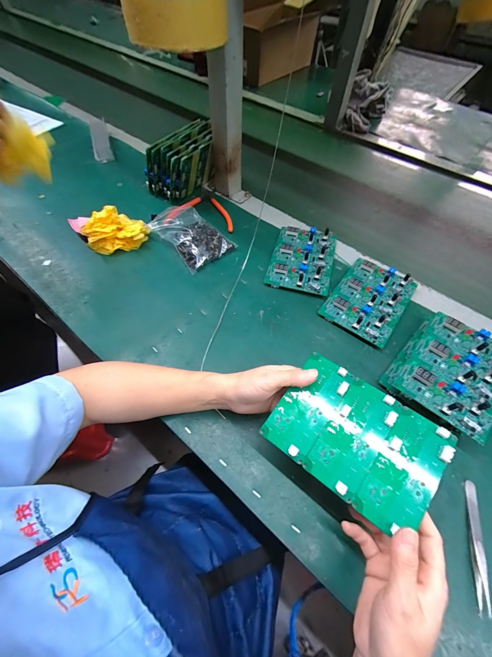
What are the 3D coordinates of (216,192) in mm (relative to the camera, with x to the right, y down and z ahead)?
(-63, -296, 580)

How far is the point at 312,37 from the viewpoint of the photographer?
943 millimetres

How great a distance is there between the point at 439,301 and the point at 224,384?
0.391 metres

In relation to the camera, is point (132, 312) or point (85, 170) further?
point (85, 170)

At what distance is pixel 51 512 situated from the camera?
0.702 feet

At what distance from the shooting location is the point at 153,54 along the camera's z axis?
35.68 inches

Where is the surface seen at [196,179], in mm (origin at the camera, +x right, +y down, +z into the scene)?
(-104, -312, 559)

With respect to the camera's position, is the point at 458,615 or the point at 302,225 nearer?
the point at 458,615

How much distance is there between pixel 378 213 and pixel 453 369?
1.256ft

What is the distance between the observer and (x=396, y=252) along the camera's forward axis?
0.524m

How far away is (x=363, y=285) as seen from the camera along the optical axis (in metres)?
0.441

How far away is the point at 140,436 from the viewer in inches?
42.16

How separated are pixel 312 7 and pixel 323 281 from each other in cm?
99.6

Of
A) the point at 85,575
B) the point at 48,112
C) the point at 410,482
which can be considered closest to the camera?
the point at 85,575

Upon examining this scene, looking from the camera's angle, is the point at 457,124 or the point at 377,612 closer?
the point at 377,612

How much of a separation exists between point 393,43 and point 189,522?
55.11 inches

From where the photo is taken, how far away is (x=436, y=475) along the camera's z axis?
0.767 feet

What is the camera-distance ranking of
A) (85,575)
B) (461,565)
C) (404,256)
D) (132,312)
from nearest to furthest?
(85,575)
(461,565)
(132,312)
(404,256)

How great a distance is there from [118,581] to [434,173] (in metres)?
0.906

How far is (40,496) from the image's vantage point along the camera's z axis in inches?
8.34

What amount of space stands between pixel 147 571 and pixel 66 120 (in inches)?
37.83

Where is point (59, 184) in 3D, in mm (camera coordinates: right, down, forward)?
(-410, -317, 588)

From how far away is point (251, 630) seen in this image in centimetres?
34.6
